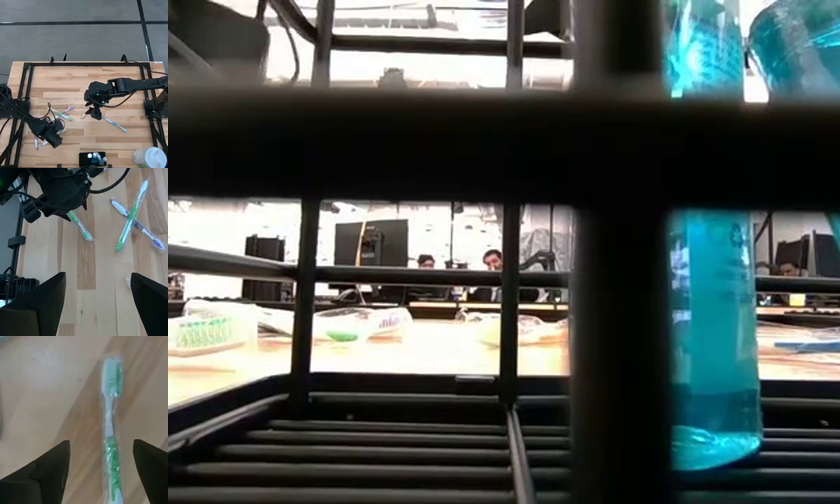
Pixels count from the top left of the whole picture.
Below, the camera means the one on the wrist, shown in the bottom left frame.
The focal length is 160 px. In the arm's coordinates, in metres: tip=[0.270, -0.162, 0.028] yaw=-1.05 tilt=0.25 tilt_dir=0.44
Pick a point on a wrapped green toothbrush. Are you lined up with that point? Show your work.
Wrapped green toothbrush: pixel (110, 424)
Spot straight below the gripper: (99, 433)
Offset right in the picture ≈ 0.010 m
Offset up in the picture ≈ 0.008 m
Picture right, in the arm's axes = (cos(yaw), sin(yaw)) = (cos(-1.05), sin(-1.05)) = (0.498, -0.867)
Picture up, in the arm's axes = (-sin(yaw), cos(yaw)) = (0.867, 0.498)
Move = offset right × picture right + offset up × picture up = 0.010 × (0.498, -0.867) + 0.008 × (0.867, 0.498) = (0.012, -0.005) m
New position = tip + move = (0.270, -0.162) + (0.012, -0.005) = (0.282, -0.167) m
Length of the move = √(0.012² + (-0.005)²) = 0.013 m
Lined up (within 0.02 m)? 0.013 < 0.02, so yes
